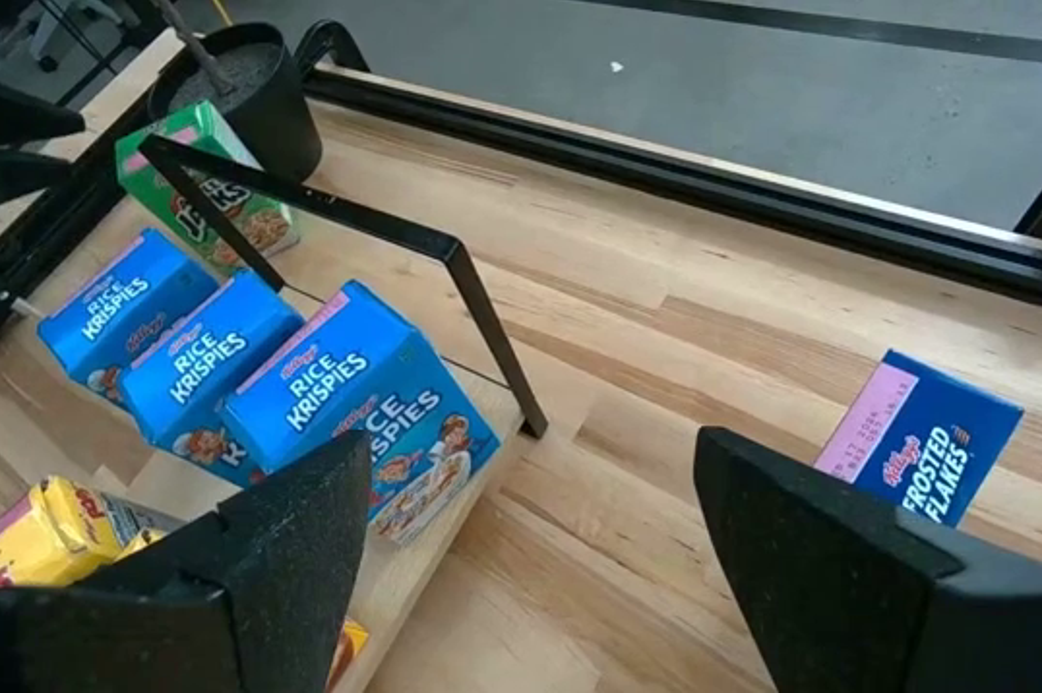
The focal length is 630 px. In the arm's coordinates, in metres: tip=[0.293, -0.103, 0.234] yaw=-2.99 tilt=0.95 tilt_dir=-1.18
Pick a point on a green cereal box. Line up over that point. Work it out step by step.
Green cereal box: at (194, 128)
Where the gripper would land: (655, 631)
Offset right in the picture ≈ -0.246 m
Offset up in the picture ≈ 0.297 m
Picture right, in the arm's axes = (cos(yaw), sin(yaw)) = (cos(-2.99), sin(-2.99)) = (-0.989, -0.151)
Picture up, in the arm's axes = (-sin(yaw), cos(yaw)) = (0.151, -0.989)
Move = offset right × picture right + offset up × picture up = -0.246 × (-0.989, -0.151) + 0.297 × (0.151, -0.989) = (0.288, -0.257) m
Goal = tip + move = (0.293, -0.103) + (0.288, -0.257) = (0.581, -0.360) m
Length of the move = √(0.288² + (-0.257)²) = 0.386 m
Already lined up (within 0.02 m)? 0.386 ≥ 0.02, so no
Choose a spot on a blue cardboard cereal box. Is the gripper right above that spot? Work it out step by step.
Blue cardboard cereal box: at (919, 440)
Where the gripper would land: (655, 631)
Offset right in the picture ≈ 0.100 m
Offset up in the picture ≈ 0.040 m
Picture right, in the arm's axes = (cos(yaw), sin(yaw)) = (cos(-2.99), sin(-2.99)) = (-0.989, -0.151)
Picture up, in the arm's axes = (-sin(yaw), cos(yaw)) = (0.151, -0.989)
Move = offset right × picture right + offset up × picture up = 0.100 × (-0.989, -0.151) + 0.040 × (0.151, -0.989) = (-0.093, -0.055) m
Goal = tip + move = (0.293, -0.103) + (-0.093, -0.055) = (0.200, -0.158) m
Length of the move = √((-0.093)² + (-0.055)²) = 0.108 m
Lined up (within 0.02 m)? 0.108 ≥ 0.02, so no
